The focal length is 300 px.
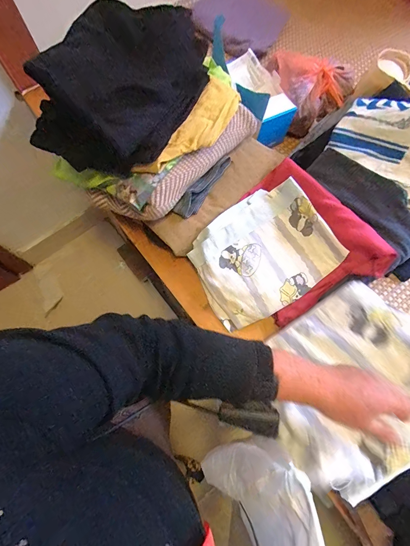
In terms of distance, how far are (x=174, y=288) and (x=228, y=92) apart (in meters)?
0.391

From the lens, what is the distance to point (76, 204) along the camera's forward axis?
124.1cm

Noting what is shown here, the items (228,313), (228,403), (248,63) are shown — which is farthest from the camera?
(248,63)

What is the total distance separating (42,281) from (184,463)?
1.017 meters

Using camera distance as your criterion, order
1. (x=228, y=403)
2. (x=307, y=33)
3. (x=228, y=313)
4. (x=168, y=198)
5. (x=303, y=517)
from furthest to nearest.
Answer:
(x=307, y=33) → (x=228, y=313) → (x=168, y=198) → (x=228, y=403) → (x=303, y=517)

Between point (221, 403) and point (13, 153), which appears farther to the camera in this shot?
point (13, 153)

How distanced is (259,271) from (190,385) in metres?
0.295

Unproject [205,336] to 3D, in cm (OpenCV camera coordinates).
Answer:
(0.1, 7.5, 35.3)

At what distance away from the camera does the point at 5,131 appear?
2.819 ft

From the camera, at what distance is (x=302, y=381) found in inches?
12.85

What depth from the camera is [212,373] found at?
1.168ft

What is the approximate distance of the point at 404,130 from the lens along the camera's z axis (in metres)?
0.523

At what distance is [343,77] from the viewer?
68.8 cm

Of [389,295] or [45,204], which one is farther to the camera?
[45,204]

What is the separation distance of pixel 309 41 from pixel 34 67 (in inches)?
29.69

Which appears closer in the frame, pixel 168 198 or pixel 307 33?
pixel 168 198

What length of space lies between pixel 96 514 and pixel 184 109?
0.545 m

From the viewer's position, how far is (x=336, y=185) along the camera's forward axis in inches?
22.32

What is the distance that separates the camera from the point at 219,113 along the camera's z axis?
527 millimetres

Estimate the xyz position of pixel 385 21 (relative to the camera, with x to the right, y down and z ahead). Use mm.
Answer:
(505, -703, 835)

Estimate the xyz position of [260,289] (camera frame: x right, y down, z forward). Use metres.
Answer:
(0.107, 0.032, 0.574)

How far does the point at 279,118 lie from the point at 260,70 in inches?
5.83

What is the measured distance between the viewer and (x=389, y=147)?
1.768 ft
